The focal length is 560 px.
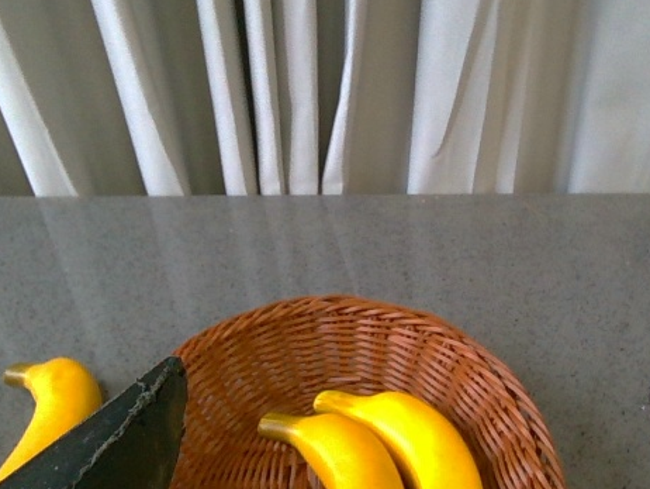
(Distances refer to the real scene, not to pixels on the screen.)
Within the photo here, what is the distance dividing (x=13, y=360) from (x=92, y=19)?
36.3cm

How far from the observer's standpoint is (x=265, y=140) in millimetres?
635

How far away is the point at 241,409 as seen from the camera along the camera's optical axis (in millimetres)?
373

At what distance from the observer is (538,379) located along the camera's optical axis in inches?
15.74

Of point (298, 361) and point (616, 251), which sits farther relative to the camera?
point (616, 251)

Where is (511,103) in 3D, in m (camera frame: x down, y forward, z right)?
(-0.147, 0.573, 0.195)

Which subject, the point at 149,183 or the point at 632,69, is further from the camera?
the point at 149,183

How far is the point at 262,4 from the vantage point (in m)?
0.55

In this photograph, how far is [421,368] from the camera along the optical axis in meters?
0.37

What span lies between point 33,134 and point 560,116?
59.2 cm

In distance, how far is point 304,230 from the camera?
60.4 cm

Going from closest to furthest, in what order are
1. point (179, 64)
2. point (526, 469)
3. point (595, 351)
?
1. point (526, 469)
2. point (595, 351)
3. point (179, 64)

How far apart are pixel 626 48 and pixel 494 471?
0.43 metres

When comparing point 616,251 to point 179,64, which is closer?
point 616,251

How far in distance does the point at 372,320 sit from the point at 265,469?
11.5 cm

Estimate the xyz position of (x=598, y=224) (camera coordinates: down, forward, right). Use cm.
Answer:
(-2.1, 57.1, 29.0)

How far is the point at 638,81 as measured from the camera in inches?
21.10

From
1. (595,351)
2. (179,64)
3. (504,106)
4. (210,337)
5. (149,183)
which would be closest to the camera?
(210,337)

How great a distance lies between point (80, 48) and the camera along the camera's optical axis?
63.7 centimetres

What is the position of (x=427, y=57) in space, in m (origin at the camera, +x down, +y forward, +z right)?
(-0.183, 0.541, 0.100)

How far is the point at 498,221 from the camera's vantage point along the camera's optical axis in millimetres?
590

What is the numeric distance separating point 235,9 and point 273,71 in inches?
2.77
